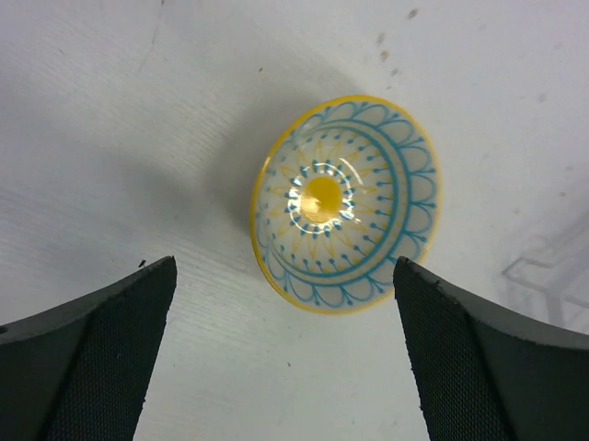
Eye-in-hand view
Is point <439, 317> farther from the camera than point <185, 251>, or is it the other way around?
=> point <185, 251>
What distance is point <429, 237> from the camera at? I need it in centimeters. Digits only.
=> 22.3
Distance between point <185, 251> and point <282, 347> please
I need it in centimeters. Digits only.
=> 10.2
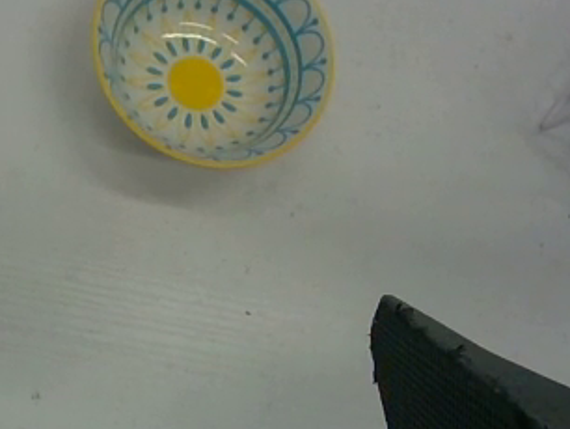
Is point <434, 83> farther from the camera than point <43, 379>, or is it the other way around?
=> point <434, 83>
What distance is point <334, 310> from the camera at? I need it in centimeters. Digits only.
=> 39.8
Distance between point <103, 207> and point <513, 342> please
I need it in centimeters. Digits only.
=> 24.7
